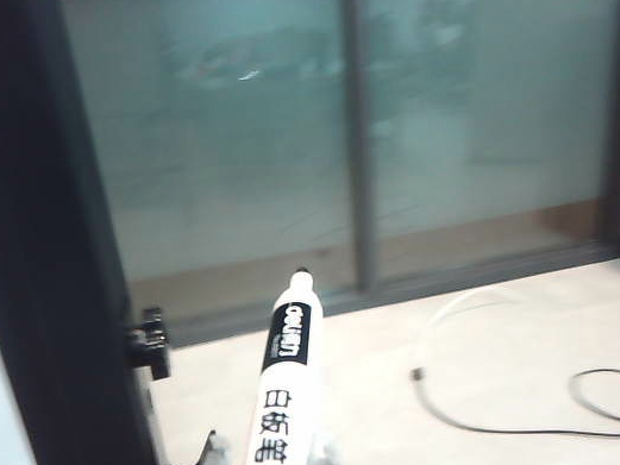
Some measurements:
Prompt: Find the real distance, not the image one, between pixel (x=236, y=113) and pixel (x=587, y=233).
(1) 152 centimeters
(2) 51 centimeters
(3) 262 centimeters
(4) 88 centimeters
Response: 1

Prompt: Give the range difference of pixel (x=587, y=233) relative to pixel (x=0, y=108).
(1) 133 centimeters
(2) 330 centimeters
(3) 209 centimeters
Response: 3

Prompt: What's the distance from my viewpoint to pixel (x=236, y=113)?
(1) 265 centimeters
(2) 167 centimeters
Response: 2

